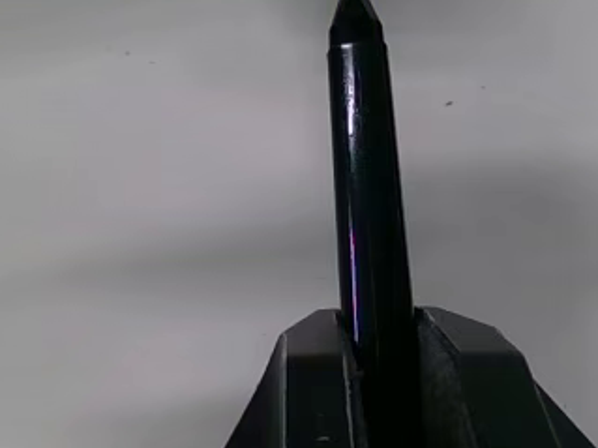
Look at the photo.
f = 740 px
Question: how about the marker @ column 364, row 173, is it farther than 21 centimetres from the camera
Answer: No

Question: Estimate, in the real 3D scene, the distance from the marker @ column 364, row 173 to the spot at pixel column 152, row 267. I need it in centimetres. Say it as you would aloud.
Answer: Ten centimetres

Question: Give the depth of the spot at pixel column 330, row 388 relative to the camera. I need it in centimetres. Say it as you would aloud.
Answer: Seven centimetres

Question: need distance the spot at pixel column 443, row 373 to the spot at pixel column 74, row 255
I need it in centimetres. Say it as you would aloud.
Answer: Thirteen centimetres

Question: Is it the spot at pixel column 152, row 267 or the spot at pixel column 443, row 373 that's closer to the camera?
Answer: The spot at pixel column 443, row 373

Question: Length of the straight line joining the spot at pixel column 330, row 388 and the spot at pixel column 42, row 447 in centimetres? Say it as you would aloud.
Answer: Eleven centimetres

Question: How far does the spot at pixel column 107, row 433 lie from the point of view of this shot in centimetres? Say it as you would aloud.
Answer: Sixteen centimetres

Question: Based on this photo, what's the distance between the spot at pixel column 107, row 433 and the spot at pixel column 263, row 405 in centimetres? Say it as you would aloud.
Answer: Ten centimetres

